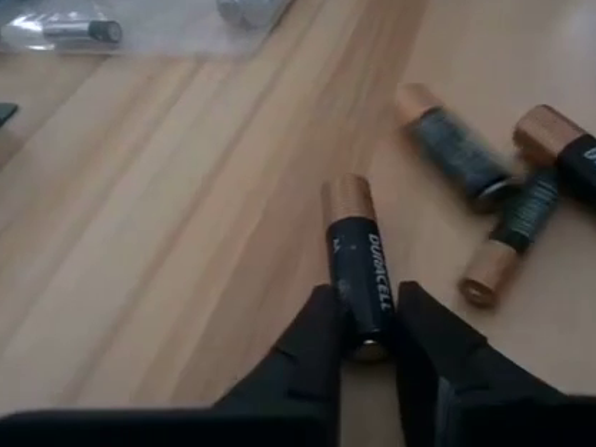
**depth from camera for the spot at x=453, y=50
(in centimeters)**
~16.8 cm

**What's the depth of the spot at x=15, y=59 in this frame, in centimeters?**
~23.6 cm

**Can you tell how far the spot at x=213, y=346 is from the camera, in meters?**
~0.116 m

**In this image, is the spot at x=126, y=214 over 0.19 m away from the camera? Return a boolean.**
false

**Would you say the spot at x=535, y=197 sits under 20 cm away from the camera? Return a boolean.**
true

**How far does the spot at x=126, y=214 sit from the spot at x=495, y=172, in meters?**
~0.112 m

